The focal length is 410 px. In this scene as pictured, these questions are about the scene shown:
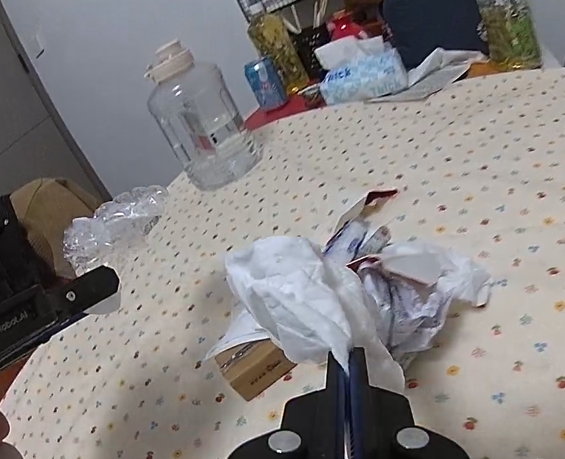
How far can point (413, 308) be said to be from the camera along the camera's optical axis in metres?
0.206

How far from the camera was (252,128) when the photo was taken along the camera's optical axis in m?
0.805

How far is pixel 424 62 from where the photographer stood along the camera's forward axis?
0.627 metres

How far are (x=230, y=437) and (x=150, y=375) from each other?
0.395 feet

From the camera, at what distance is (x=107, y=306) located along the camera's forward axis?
24.7 centimetres

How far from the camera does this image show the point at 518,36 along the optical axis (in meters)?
0.489

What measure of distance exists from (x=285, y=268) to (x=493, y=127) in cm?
38.3

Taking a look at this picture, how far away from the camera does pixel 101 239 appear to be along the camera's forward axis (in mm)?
253

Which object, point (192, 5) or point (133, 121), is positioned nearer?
point (192, 5)

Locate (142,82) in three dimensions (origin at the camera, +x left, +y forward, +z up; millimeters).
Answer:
(537, 1397, 549)

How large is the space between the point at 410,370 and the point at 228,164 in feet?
1.430

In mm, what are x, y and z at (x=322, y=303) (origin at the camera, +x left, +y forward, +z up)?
(-13, 127, -23)

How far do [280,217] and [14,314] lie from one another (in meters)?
0.327

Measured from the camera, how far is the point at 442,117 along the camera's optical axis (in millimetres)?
481

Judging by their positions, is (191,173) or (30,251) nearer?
(191,173)

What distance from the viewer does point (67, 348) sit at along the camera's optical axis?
443 millimetres

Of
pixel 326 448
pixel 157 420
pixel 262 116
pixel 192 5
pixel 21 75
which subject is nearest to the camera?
pixel 326 448

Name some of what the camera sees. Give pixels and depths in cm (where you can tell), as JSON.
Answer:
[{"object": "tissue pack", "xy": [359, 73], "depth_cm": 62.1}, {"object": "crumpled white tissue", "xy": [300, 299], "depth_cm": 13.0}, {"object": "big clear water jug", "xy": [201, 126]}, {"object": "small brown cardboard box", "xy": [257, 374], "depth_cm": 26.1}]
